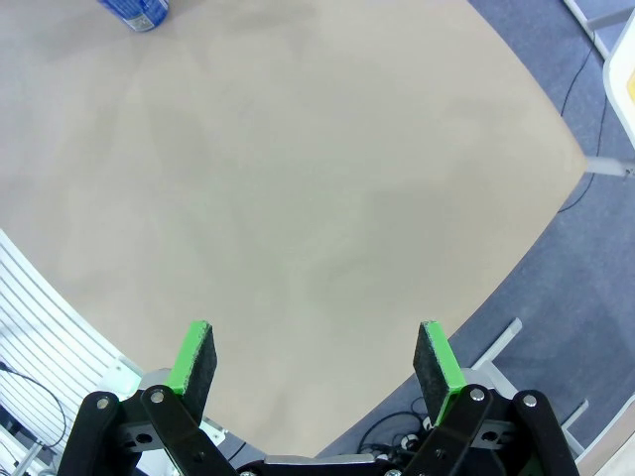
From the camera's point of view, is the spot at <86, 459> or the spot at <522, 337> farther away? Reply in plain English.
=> Checking the spot at <522, 337> against the spot at <86, 459>, the farther from the camera turns out to be the spot at <522, 337>.
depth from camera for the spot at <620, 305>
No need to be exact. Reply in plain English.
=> The spot at <620, 305> has a depth from the camera of 59 inches.
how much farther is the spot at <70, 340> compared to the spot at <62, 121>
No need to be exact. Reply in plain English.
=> Compared with the spot at <62, 121>, the spot at <70, 340> is farther from the lens by 8 inches.
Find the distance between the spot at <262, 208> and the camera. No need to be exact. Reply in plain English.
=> From the lens, the spot at <262, 208> is about 15 inches away.
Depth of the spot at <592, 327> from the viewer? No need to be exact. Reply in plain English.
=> The camera is separated from the spot at <592, 327> by 60 inches.
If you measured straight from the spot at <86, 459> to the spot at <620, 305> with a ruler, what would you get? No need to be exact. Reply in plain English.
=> The estimated distance from the spot at <620, 305> to the spot at <86, 459> is 90 inches.
